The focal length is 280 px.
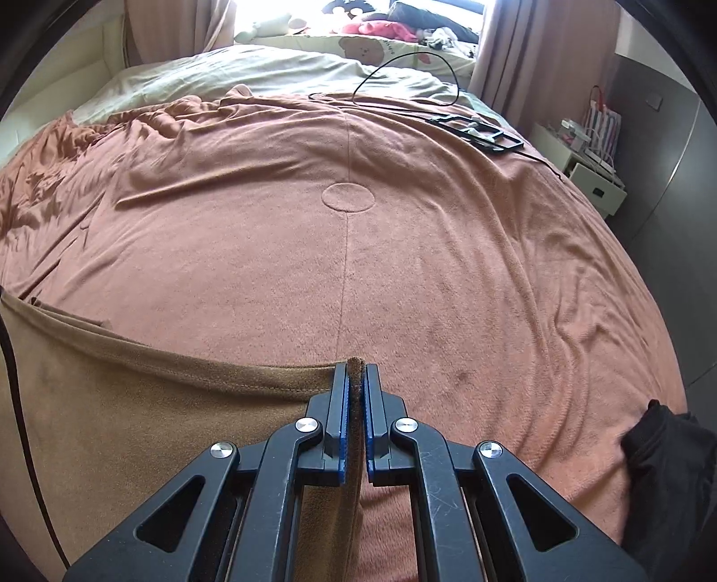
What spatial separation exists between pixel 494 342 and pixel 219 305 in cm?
21.2

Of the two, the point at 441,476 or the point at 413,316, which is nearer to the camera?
the point at 441,476

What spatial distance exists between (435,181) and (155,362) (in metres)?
0.328

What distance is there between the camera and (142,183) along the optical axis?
285 millimetres

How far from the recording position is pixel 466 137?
36.1cm

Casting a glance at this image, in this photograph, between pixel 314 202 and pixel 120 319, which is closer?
pixel 120 319

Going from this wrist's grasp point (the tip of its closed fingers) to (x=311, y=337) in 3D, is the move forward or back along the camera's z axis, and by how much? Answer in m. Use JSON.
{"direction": "forward", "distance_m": 0.062}

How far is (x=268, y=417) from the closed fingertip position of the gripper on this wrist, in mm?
63

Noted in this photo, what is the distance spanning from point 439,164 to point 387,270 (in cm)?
19.1

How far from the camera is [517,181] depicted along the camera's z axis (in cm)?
30.0

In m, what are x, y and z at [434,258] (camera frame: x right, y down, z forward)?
(0.068, -0.039, 0.244)

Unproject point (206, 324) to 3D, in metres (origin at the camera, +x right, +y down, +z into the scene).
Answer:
(-0.113, 0.017, 0.190)

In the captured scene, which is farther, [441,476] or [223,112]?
[223,112]

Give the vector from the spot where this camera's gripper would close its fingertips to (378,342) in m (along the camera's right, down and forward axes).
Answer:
(0.013, -0.010, 0.059)

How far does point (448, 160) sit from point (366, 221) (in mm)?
164

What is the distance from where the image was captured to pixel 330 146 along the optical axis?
31.9 centimetres

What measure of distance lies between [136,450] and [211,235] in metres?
0.207

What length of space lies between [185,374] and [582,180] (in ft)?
4.215

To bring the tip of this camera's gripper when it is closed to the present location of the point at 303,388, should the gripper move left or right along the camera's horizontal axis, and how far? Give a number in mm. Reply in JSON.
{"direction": "left", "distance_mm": 32}

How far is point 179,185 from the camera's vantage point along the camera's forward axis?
0.278 meters

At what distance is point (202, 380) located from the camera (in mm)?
152

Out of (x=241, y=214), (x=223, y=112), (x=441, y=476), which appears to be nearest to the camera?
(x=441, y=476)

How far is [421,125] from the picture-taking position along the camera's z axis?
1.206ft

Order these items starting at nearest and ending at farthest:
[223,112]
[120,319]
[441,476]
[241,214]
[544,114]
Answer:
[441,476] → [120,319] → [241,214] → [223,112] → [544,114]

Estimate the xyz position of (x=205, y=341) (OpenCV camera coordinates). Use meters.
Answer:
(-0.109, 0.028, 0.181)

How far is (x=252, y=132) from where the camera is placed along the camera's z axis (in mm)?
339

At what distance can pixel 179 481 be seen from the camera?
53mm
